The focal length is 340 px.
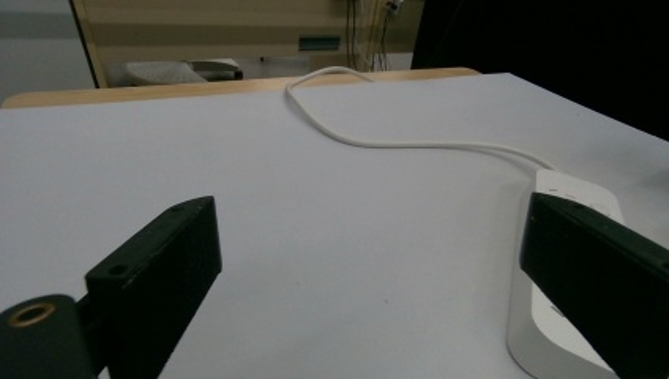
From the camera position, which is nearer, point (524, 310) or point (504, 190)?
point (524, 310)

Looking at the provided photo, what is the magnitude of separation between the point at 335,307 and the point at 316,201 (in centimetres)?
10.2

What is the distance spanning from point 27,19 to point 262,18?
72.1 centimetres

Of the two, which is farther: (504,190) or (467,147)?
(467,147)

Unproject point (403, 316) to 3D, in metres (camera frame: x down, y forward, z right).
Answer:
(0.078, 0.211, 0.042)

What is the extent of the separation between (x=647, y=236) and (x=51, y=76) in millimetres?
1500

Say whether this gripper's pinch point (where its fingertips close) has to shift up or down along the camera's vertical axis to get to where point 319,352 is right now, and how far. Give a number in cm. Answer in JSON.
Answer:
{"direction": "down", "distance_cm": 8.1}

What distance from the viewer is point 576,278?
79 millimetres

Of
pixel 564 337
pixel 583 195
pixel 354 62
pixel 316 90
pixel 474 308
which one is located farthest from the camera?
pixel 354 62

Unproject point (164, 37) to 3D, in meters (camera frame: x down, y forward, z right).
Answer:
(-0.552, 1.231, -0.615)

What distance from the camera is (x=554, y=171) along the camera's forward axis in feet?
1.05

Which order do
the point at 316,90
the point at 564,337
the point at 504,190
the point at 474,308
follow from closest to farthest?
the point at 564,337, the point at 474,308, the point at 504,190, the point at 316,90

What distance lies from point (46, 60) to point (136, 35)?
279 millimetres

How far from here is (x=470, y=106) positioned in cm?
50.9

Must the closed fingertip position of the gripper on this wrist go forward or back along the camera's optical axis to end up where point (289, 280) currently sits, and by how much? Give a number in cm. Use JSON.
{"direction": "forward", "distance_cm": 10.8}

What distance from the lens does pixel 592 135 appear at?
48.5 cm

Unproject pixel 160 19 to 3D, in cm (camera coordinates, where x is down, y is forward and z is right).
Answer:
(-59.5, 118.9, -61.1)

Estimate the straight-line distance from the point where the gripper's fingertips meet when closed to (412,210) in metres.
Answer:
0.19

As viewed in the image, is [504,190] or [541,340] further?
[504,190]

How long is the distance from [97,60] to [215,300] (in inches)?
52.06

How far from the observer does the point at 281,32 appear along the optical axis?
4.559 ft

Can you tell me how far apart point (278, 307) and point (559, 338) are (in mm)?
153

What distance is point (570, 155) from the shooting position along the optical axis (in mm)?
421

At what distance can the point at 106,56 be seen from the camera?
119.4cm

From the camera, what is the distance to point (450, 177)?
34.6 centimetres

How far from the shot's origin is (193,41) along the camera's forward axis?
4.214ft

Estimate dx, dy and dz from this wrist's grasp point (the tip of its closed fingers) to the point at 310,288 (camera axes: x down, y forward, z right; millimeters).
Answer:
(55, 106, -25)
